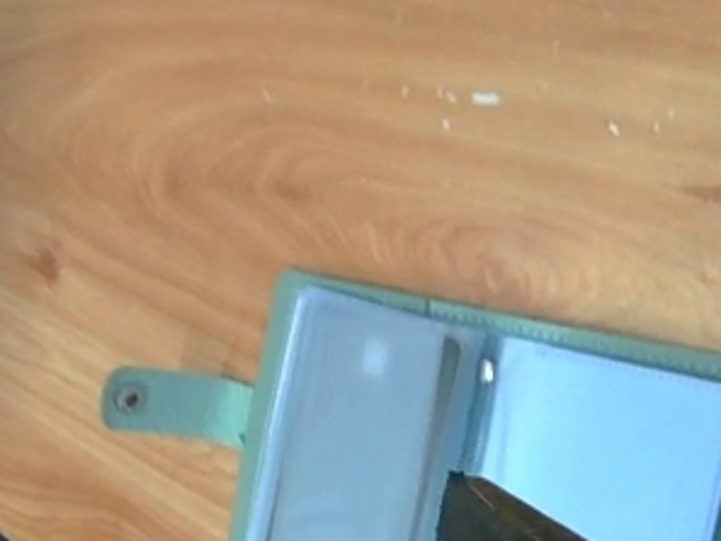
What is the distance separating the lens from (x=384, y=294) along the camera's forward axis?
30.7 centimetres

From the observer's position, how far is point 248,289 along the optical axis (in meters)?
0.34

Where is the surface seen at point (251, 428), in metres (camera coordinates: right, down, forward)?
(-0.035, 0.050, 0.329)

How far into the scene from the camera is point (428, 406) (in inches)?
11.36

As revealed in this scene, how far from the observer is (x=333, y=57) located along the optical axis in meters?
0.33

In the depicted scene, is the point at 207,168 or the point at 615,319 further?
the point at 207,168

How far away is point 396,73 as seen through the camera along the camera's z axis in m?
0.32

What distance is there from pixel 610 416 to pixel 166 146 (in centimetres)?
18.9

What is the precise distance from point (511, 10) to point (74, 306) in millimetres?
199

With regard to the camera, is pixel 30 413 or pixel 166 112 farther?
pixel 30 413

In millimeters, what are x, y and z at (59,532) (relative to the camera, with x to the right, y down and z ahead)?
(-119, 103, 393)

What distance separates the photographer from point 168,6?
37.8 centimetres

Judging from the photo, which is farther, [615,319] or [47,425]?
[47,425]

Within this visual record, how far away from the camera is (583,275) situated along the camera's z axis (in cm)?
27.8

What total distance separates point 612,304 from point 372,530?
3.54 inches

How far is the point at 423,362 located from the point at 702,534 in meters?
0.08

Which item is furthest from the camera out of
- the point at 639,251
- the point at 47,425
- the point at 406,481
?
the point at 47,425

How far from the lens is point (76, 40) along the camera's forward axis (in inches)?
16.09

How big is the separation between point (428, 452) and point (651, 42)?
0.386 feet

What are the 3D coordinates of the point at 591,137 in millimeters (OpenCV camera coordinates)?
(57, -33, 280)

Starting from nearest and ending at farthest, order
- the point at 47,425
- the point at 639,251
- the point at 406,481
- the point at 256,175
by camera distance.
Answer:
the point at 639,251, the point at 406,481, the point at 256,175, the point at 47,425

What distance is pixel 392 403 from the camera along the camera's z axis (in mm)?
296

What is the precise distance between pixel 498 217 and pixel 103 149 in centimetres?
17.2
